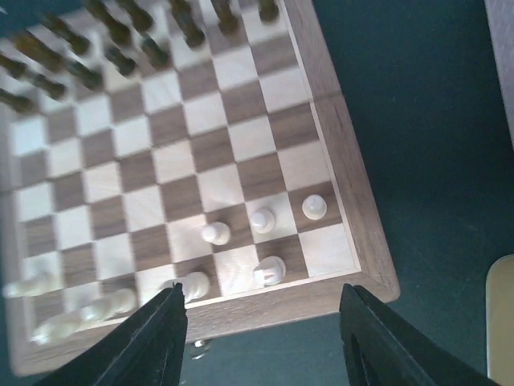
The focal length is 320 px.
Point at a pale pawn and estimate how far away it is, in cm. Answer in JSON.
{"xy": [270, 271], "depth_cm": 19.7}
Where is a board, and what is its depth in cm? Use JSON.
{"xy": [118, 172], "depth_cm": 24.3}
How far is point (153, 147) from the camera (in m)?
0.241
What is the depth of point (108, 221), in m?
0.239
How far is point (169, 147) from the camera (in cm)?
23.8
